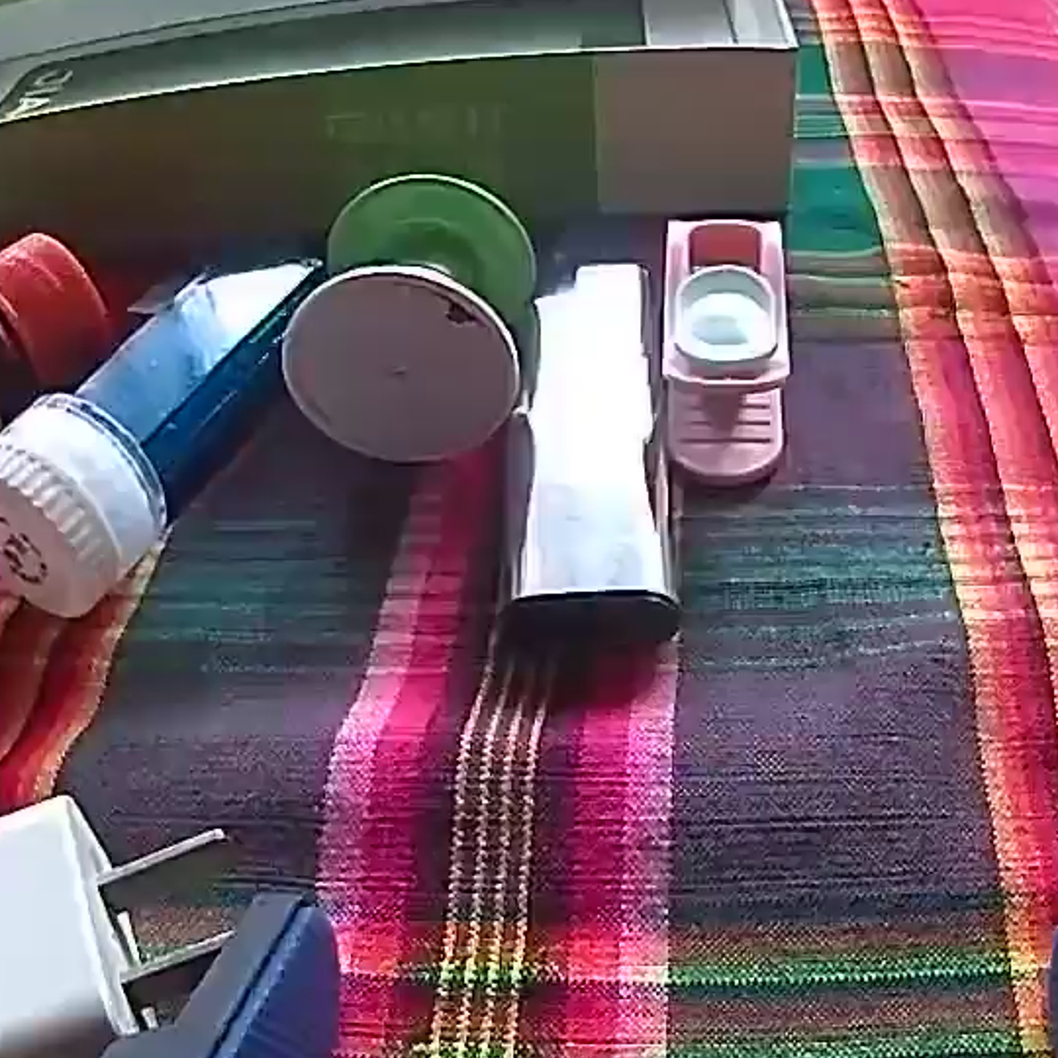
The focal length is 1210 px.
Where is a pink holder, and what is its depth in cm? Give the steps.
Pixel: (729, 269)
Endpoints: (663, 352), (786, 352)
Size in the image = 786 - 663 = 123 px
Actual size ≈ 1.7 cm
Depth = focal length × actual size / size in the image = 1210 × 1.7 / 123 = 16.7 cm
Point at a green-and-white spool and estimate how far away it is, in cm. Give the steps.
Pixel: (402, 357)
Endpoints: (325, 279), (523, 364)
Size in the image = √((523 - 325)² + (364 - 279)²) = 215 px
Actual size ≈ 3.0 cm
Depth = focal length × actual size / size in the image = 1210 × 3.0 / 215 = 16.9 cm
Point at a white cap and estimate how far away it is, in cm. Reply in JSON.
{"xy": [55, 500], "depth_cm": 14.0}
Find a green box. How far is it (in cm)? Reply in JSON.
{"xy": [522, 93], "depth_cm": 20.3}
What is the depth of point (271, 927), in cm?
10.0
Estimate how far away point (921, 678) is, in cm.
14.7
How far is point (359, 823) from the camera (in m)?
0.13
